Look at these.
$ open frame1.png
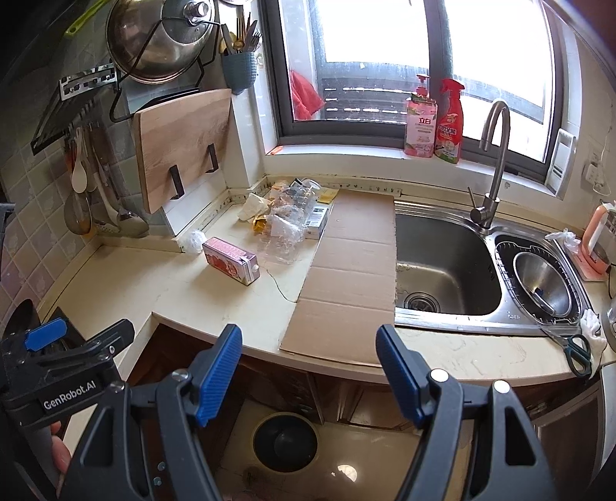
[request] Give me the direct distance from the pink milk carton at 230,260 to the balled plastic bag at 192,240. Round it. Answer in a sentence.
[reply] The 3D distance between the pink milk carton at 230,260 and the balled plastic bag at 192,240 comes to 17 centimetres.
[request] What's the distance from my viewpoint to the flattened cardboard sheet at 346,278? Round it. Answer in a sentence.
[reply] In this image, the depth of the flattened cardboard sheet at 346,278 is roughly 43 centimetres.
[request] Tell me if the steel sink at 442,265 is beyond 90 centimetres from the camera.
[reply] no
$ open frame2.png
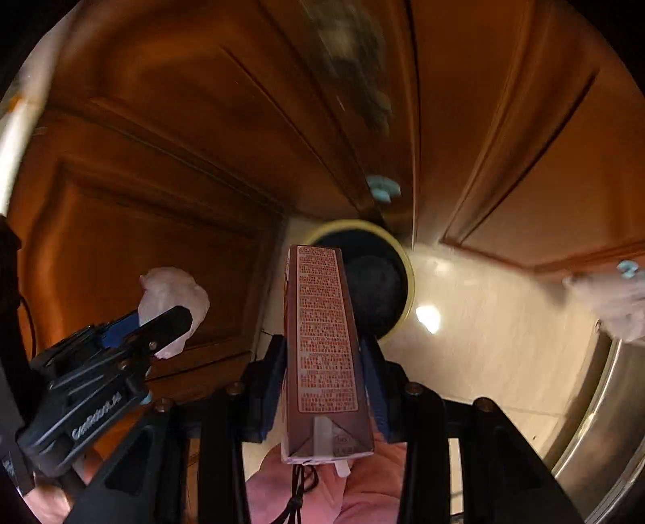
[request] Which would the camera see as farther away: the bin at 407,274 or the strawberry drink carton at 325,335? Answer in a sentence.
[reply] For the bin at 407,274 versus the strawberry drink carton at 325,335, the deeper object is the bin.
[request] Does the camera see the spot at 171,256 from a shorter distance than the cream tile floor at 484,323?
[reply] yes
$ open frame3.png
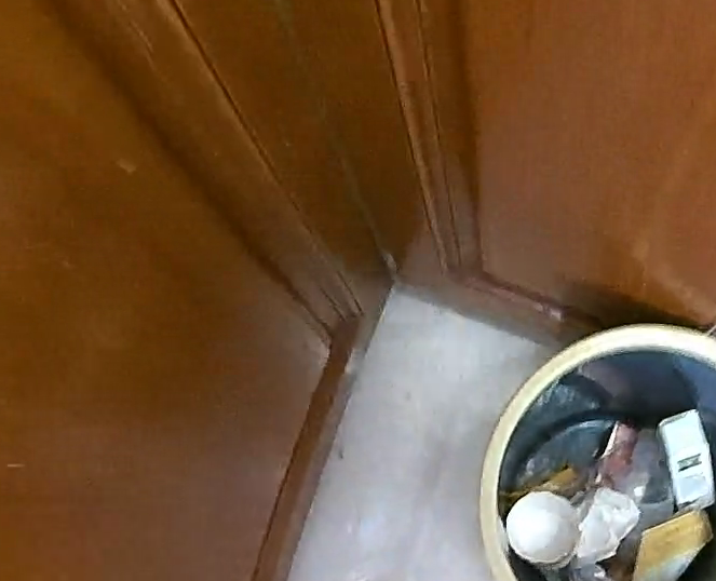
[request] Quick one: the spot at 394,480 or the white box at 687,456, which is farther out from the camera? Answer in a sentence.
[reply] For the white box at 687,456 versus the spot at 394,480, the deeper object is the spot at 394,480.
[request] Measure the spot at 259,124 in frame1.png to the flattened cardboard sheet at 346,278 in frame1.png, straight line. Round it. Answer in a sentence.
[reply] Measured in 3D, the distance from the spot at 259,124 in frame1.png to the flattened cardboard sheet at 346,278 in frame1.png is 56 centimetres.
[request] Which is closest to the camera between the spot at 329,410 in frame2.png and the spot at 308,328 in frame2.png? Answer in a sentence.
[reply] Comparing the spot at 329,410 in frame2.png and the spot at 308,328 in frame2.png, the smaller distance from the camera belongs to the spot at 329,410 in frame2.png.
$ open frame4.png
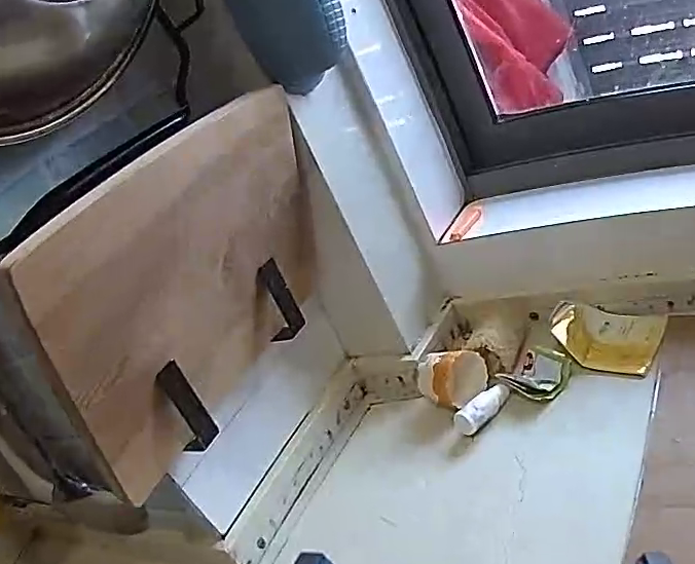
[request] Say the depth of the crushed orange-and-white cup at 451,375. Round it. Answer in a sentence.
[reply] The crushed orange-and-white cup at 451,375 lies at roughly 60 centimetres from the camera.
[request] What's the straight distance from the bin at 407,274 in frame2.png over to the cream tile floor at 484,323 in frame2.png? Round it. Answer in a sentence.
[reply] The distance of the bin at 407,274 in frame2.png from the cream tile floor at 484,323 in frame2.png is about 31 centimetres.
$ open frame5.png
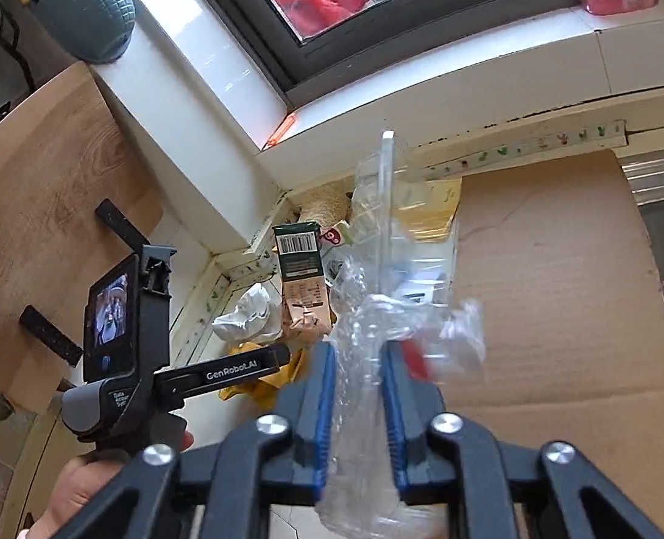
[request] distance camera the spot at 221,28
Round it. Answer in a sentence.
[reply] From the lens, the spot at 221,28 is about 44 centimetres away.
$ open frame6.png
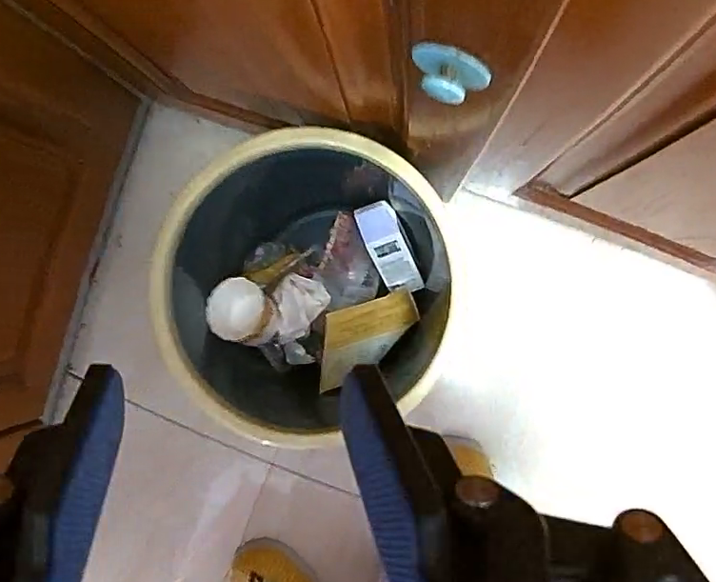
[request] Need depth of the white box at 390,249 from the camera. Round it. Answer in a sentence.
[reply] The camera sees the white box at 390,249 at a depth of 55 centimetres.
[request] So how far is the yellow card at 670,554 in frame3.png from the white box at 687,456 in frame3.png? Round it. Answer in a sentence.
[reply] In the real scene, the yellow card at 670,554 in frame3.png and the white box at 687,456 in frame3.png are separated by 8 centimetres, point to point.
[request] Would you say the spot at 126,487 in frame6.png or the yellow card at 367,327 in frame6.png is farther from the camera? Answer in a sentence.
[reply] Between the spot at 126,487 in frame6.png and the yellow card at 367,327 in frame6.png, the object deeper in the scene is the spot at 126,487 in frame6.png.
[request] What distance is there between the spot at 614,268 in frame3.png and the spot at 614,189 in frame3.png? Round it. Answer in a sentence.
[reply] The segment joining the spot at 614,268 in frame3.png and the spot at 614,189 in frame3.png has a length of 10 centimetres.
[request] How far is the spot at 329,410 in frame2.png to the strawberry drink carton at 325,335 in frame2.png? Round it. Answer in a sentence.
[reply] The distance of the spot at 329,410 in frame2.png from the strawberry drink carton at 325,335 in frame2.png is about 4 centimetres.
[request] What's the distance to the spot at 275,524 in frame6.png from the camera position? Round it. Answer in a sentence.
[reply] Looking through the camera, the spot at 275,524 in frame6.png is about 64 centimetres away.
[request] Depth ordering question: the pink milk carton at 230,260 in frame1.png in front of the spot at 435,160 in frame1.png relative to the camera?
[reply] yes
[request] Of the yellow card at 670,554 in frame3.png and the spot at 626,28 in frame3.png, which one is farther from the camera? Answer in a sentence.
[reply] As for the spot at 626,28 in frame3.png and the yellow card at 670,554 in frame3.png, the farther away is the yellow card at 670,554 in frame3.png.
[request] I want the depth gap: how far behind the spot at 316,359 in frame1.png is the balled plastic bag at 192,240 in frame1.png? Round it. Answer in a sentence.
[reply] The difference in camera distance, the balled plastic bag at 192,240 in frame1.png minus the spot at 316,359 in frame1.png, is 19 centimetres.
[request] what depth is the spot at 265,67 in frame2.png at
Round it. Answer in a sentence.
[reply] The camera is separated from the spot at 265,67 in frame2.png by 10 centimetres.
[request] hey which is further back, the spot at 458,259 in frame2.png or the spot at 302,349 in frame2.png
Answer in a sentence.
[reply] Of the spot at 458,259 in frame2.png and the spot at 302,349 in frame2.png, the camera is farther from the spot at 458,259 in frame2.png.
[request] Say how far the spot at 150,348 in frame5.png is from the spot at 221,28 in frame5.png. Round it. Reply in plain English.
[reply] Straight-line distance, the spot at 150,348 in frame5.png to the spot at 221,28 in frame5.png: 46 centimetres.
